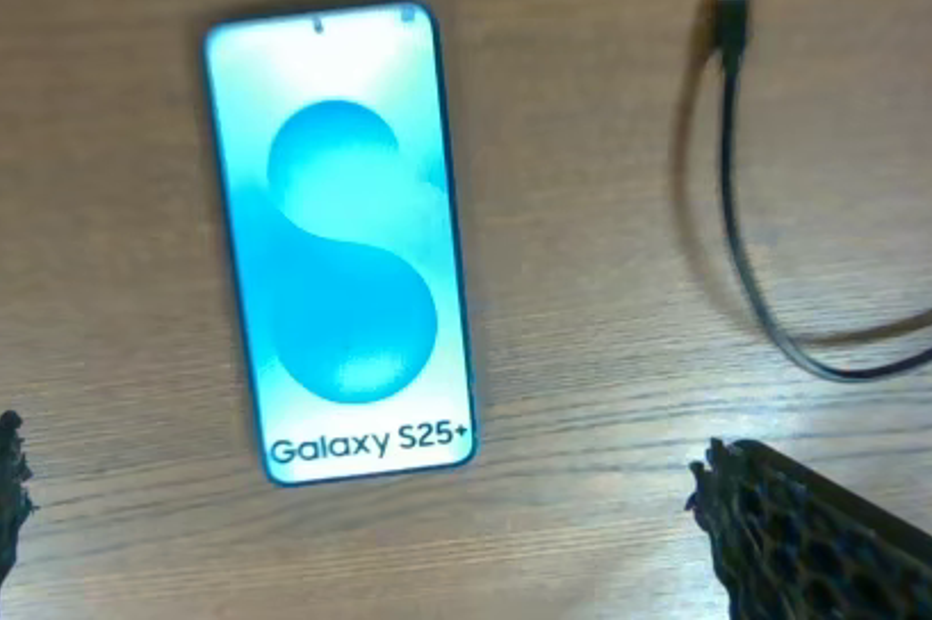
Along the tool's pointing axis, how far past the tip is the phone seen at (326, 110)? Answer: 6.2 in
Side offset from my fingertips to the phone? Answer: left by 0.6 in
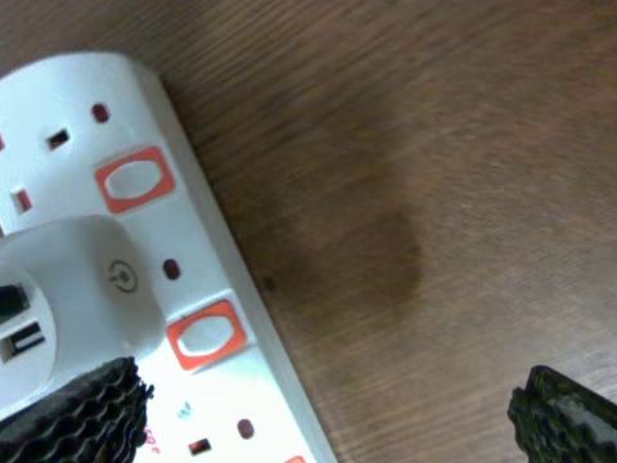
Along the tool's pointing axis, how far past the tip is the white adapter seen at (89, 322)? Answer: 0.4 in
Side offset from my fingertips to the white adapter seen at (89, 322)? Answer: left by 2.3 in
